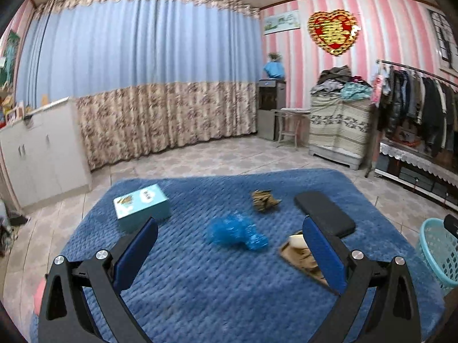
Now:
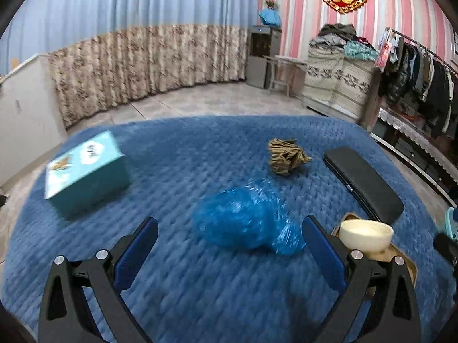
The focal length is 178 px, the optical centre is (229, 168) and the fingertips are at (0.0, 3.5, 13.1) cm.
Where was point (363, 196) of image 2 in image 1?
[318, 221]
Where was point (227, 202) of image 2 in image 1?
[222, 222]
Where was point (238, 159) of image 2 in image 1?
[235, 203]
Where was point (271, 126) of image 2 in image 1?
[260, 181]
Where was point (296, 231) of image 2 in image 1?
[260, 237]
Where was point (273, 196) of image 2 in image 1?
[248, 220]
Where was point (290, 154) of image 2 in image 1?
[263, 198]
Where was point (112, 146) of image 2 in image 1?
[160, 193]
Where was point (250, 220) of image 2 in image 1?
[233, 228]
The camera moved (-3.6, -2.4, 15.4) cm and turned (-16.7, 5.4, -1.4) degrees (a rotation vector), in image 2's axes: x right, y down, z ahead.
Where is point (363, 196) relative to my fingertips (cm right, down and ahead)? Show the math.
Match in image 1: (318, 221)
Lens distortion: too large to triangulate
Depth by eye ≈ 17.8 cm
Right of the camera ≈ 17.3 cm
Down from the camera ≈ 3.5 cm
Offset = (right, down, depth) − fingertips = (17.3, 3.5, 17.8) − (0.0, 3.5, 13.1) = (17.3, 0.0, 4.7) cm
Between the fingers? no
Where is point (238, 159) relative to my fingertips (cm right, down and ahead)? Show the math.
Match in image 1: (235, 203)
Lens distortion: small
Corrected for the turn = (235, 203) rotated by (16.7, -5.4, 1.4) degrees = (218, 151)
Shift in x = 218 − 238 = -20 px
Pixels from centre = 218 − 229 = -11 px
Depth = (focal length × move right − pixels from centre × move ahead) / shift = (178 × (-3.6) − (-11) × 15.4) / (-20) = (-640.8 − (-169.4)) / (-20) = -471.4 / (-20) = 23.6 cm
Right of the camera = (x − centre x) × depth / focal length = (238 − 229) × 23.6 / 178 = 1.2 cm
Down from the camera = (y − centre y) × depth / focal length = (159 − 168) × 23.6 / 178 = -1.2 cm
Offset = (right, down, depth) − fingertips = (1.2, -1.2, 23.6) − (0.0, 3.5, 13.1) = (1.2, -4.7, 10.5) cm
Between the fingers? no
